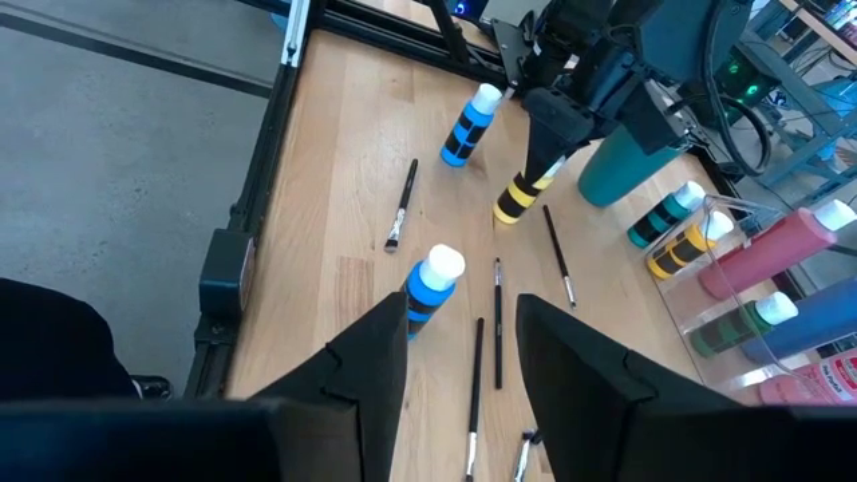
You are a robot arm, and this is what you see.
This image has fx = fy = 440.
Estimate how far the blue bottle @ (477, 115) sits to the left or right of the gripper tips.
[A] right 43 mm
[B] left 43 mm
A
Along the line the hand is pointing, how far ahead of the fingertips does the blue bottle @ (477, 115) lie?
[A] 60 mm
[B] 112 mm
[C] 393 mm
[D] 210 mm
C
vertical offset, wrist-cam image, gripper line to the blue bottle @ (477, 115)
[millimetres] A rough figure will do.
Up 13 mm
